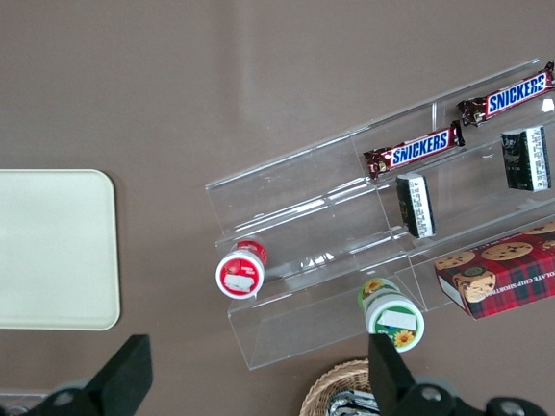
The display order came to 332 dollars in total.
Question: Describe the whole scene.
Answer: A clear plastic tiered rack on a brownish-grey surface holds two Crunch bars, two small black packs, two white tubs and a red tartan cookie box. A pale board lies to the left, and part of a woven basket shows at the bottom. Dark gripper parts appear along the lower edge.

Question: What's the distance from my viewpoint to the red tartan cookie box at pixel (517, 271)?
Answer: 356mm

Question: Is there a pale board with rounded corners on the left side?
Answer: Yes, there is.

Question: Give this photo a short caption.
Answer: Snacks on a clear tiered rack

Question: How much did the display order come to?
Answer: 332 dollars

